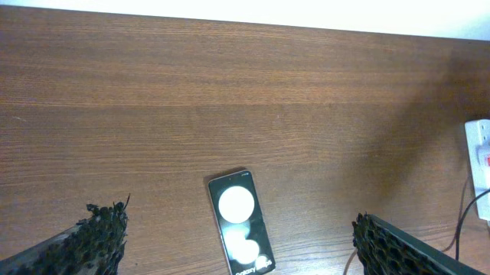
1. How far must the end effector move forward until its tips are level with the phone @ (247, 247)? (Unit: cm)
20.0 centimeters.
2. In the gripper's own coordinates, how far up or down is the phone @ (247, 247) from its approach axis? (Unit: cm)
25.2 centimeters down.
